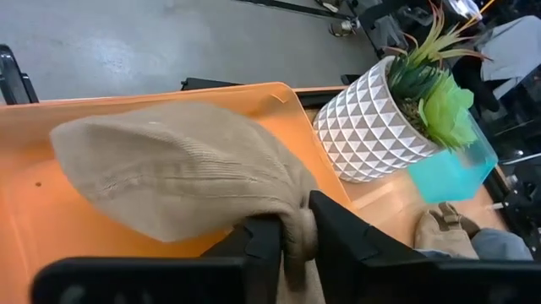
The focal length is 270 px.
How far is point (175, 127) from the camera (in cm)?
10.7
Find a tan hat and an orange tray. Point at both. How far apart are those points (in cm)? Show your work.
Tan hat: pixel (181, 172), depth ~ 9.8 cm
Orange tray: pixel (35, 228), depth ~ 18.6 cm
Offset across the image ~ 13.8 cm
Depth offset = 18.6 - 9.8 = 8.8 cm
Distance = sqrt(offset across the image**2 + depth offset**2) = sqrt(13.8**2 + 8.8**2) = 16.4 cm
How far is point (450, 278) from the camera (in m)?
0.034
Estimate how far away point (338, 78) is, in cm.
216.4
